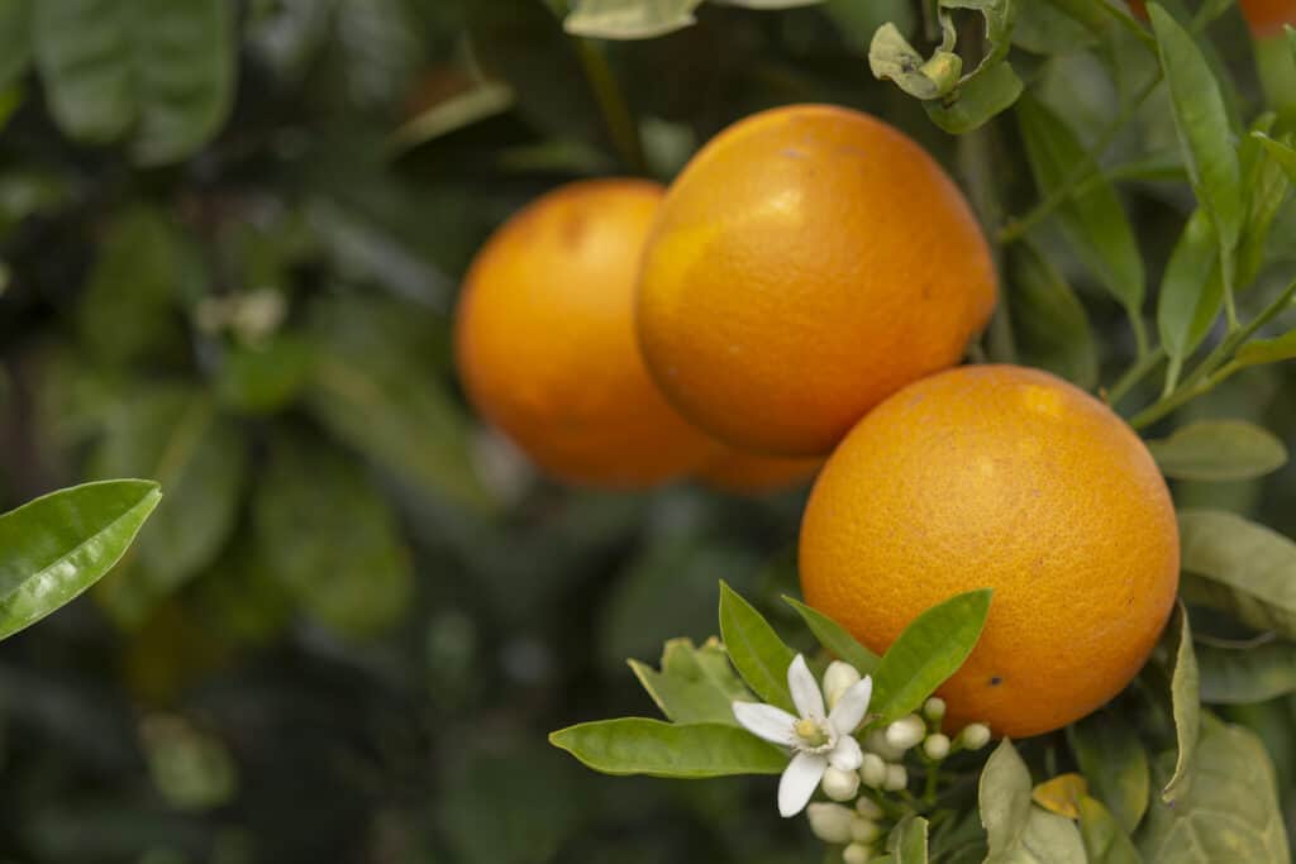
the orange at pixel <1001, 534> how wide
[millimetres] Tell me briefly.
71 millimeters wide.

Tell me the distance from the viewpoint to the green leaf at pixel <190, 483>. [millimetres] Tell me briefly.
Its depth is about 623 millimeters.

Say the depth of the orange at pixel <1001, 534>. [millimetres] Tell me briefly.
418 millimeters.

How wide must the gripper open to fit around the green leaf at pixel <190, 483>? [millimetres] Tell me briefly.
That'd be about 42 millimeters.

